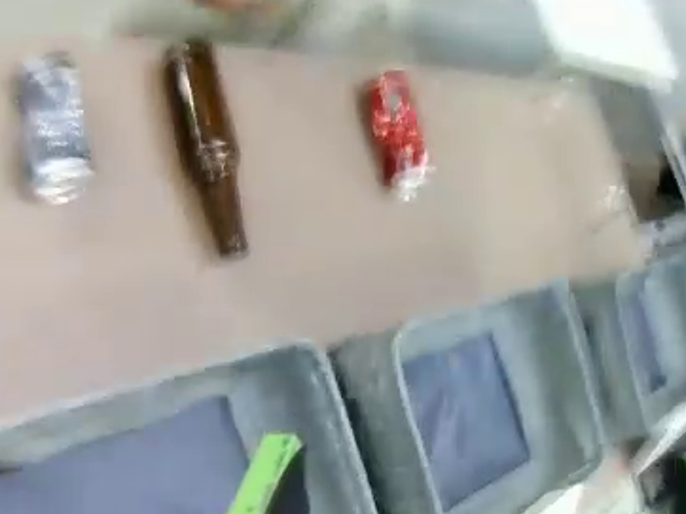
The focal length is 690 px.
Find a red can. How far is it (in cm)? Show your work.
Pixel: (398, 139)
Endpoints: (382, 74), (412, 195)
Size in the image = √((412 − 382)² + (195 − 74)²) = 125 px
Actual size ≈ 14.3 cm
Depth = focal length × actual size ÷ size in the image = 690 × 14.3 ÷ 125 = 78.9 cm
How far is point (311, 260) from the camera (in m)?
0.662
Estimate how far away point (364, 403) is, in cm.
57.9
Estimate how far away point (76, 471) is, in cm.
44.0
